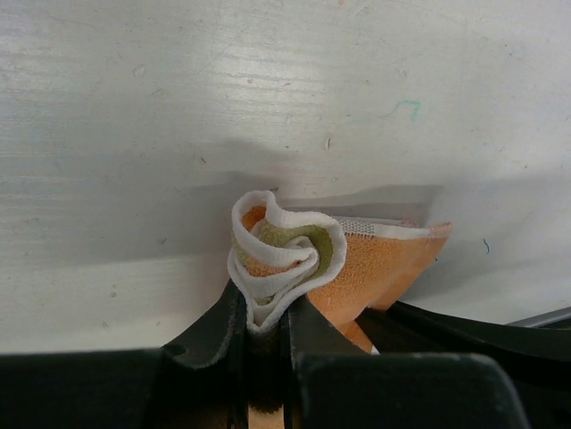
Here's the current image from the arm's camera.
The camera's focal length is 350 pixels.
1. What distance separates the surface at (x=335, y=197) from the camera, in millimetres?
161mm.
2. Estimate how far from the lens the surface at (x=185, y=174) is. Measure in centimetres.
13cm.
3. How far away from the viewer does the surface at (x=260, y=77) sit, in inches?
4in.
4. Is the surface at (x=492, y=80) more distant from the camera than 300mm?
No.
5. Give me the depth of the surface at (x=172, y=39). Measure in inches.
4in.
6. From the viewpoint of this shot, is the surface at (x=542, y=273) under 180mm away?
No.
